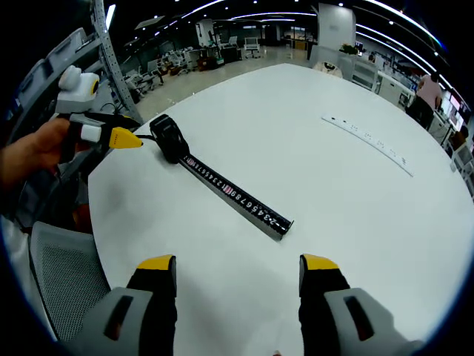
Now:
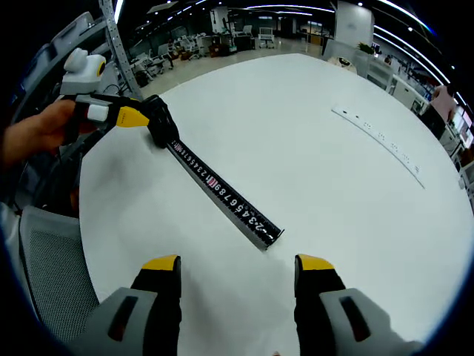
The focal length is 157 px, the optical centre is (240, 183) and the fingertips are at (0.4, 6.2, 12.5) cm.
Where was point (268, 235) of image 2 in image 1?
[281, 227]
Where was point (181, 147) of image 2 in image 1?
[194, 161]
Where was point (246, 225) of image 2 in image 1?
[262, 221]
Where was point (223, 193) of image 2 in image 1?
[239, 198]
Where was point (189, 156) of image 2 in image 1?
[203, 169]
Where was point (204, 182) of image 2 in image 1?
[221, 190]
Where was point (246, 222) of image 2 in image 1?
[262, 219]
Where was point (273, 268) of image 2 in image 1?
[287, 254]
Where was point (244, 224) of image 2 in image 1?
[261, 220]
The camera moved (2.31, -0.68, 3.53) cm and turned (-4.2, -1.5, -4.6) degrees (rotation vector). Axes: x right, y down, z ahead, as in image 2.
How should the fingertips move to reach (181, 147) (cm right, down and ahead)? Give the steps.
Match in image 1: (194, 161)
Lens distortion: too large to triangulate
Depth: about 23.7 cm
Right of the camera: about -9.4 cm
Down from the camera: about -5.8 cm
Offset = (right, down, depth) - fingertips = (-9.4, -5.8, 23.7) - (0.4, 6.2, 12.5) = (-9.8, -12.0, 11.2) cm
Between the fingers? no
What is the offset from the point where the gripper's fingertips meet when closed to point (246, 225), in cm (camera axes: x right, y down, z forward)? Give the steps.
Match in image 1: (262, 221)
Lens distortion: small
With the camera's turn undone = (262, 221) rotated by (4.2, 1.5, 4.6) degrees = (263, 211)
Parallax in x = 263 - 246 = 17 px
Pixels from centre = 263 - 240 = 23 px
Depth = (focal length * move right - pixels from centre * move ahead) / parallax = (157 * 2.31 - 23 * 3.53) / 17 = (362.67 - 81.19) / 17 = 281.48 / 17 = 16.6 cm
Right of the camera: about 0.7 cm
Down from the camera: about 4.6 cm
Offset = (right, down, depth) - fingertips = (0.7, 4.6, 16.6) - (0.4, 6.2, 12.5) = (0.3, -1.6, 4.1) cm
Between the fingers? no
